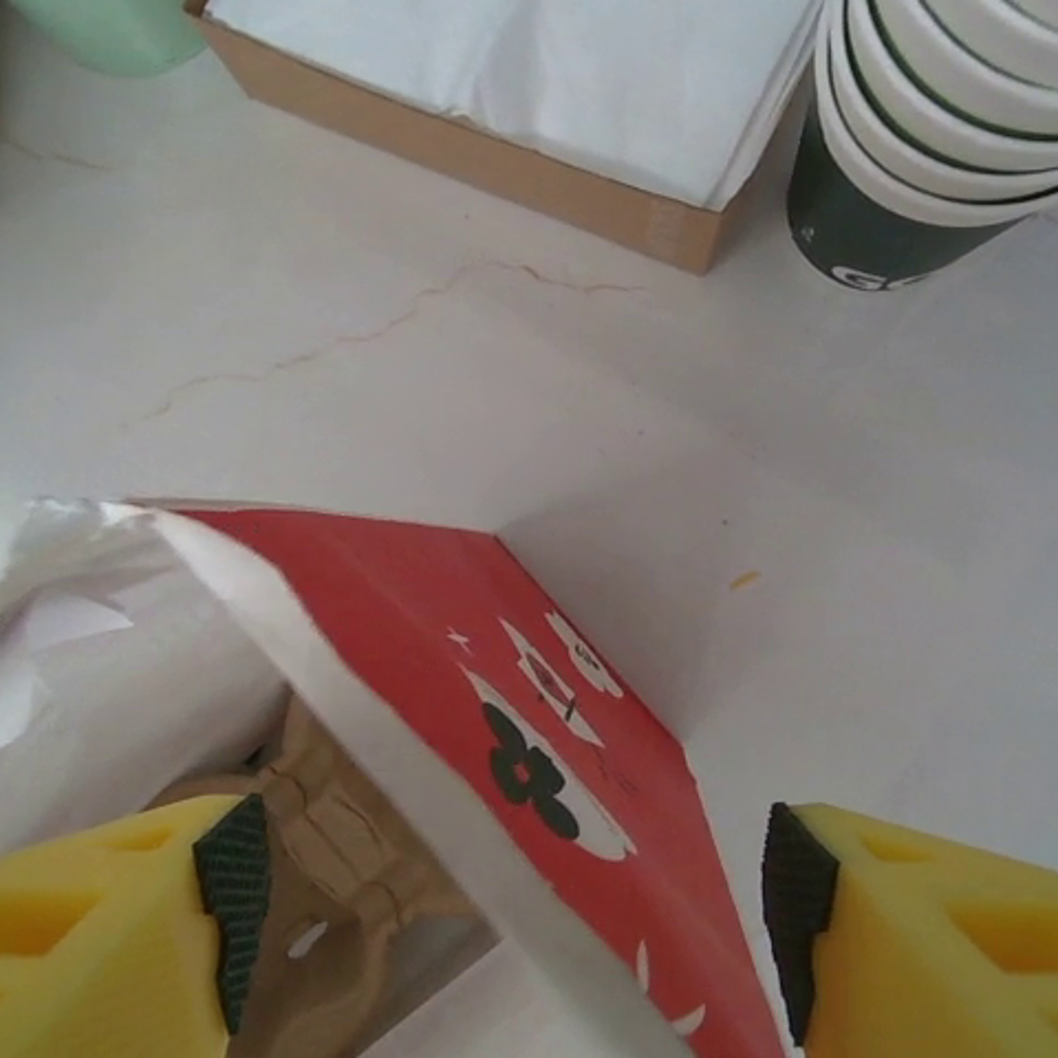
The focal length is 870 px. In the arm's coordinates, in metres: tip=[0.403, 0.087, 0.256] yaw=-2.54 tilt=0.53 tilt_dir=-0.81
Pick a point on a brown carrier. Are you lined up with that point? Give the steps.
Brown carrier: pixel (336, 860)
Spot straight below the gripper: (517, 838)
Gap right in the image ≈ -0.077 m
Gap up in the image ≈ -0.068 m
Image right, in the arm's axes = (cos(yaw), sin(yaw)) = (cos(-2.54), sin(-2.54)) = (-0.824, -0.566)
Image up, in the arm's axes = (-sin(yaw), cos(yaw)) = (0.566, -0.824)
Move = gap right × image right + gap up × image up = -0.077 × (-0.824, -0.566) + (-0.068) × (0.566, -0.824) = (0.025, 0.100) m
Goal = tip + move = (0.403, 0.087) + (0.025, 0.100) = (0.428, 0.187) m
Distance to move = √(0.025² + 0.100²) = 0.103 m
Lined up (within 0.02 m)? 0.103 ≥ 0.02, so no
